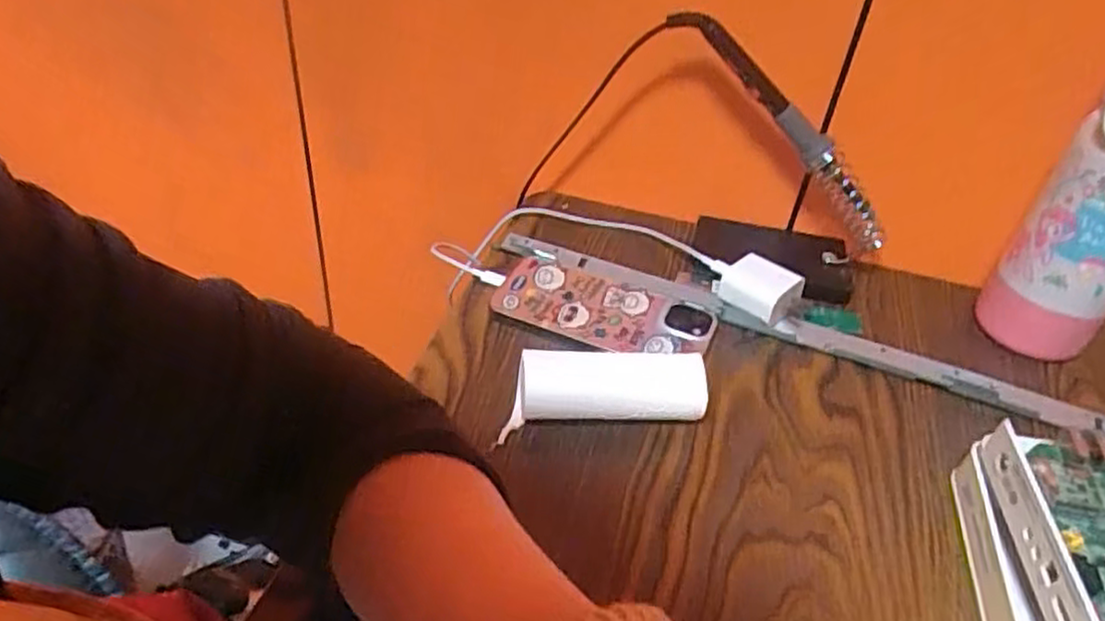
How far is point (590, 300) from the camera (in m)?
0.51
